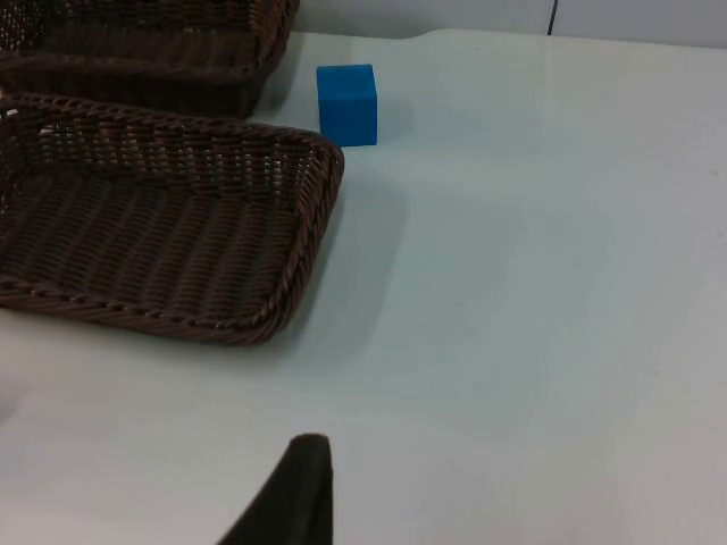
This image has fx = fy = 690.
Hey, how wide's the blue cube? Answer: 4.9 cm.
What's the range from the camera to the white table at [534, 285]? Answer: 50.2 cm.
